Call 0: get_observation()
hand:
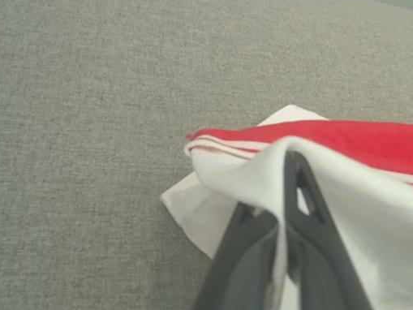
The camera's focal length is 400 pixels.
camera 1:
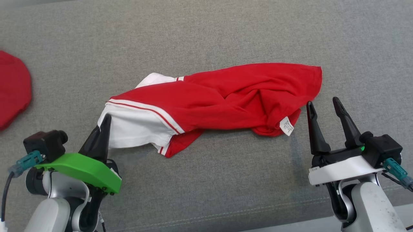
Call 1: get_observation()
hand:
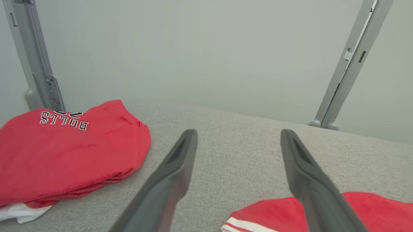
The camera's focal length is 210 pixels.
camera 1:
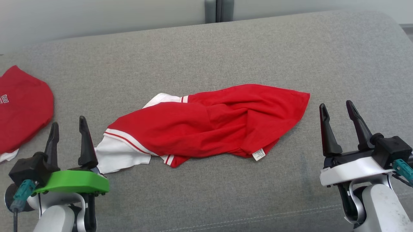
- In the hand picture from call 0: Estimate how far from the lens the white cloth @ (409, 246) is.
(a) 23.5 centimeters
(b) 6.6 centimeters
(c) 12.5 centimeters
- c
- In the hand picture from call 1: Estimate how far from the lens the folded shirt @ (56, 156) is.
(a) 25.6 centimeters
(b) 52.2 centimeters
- a
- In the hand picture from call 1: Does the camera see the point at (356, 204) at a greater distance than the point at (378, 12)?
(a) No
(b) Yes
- a
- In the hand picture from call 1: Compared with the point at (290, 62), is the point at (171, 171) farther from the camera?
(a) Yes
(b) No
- b
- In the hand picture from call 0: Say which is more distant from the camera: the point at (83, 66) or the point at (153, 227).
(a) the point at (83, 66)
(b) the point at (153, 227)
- a
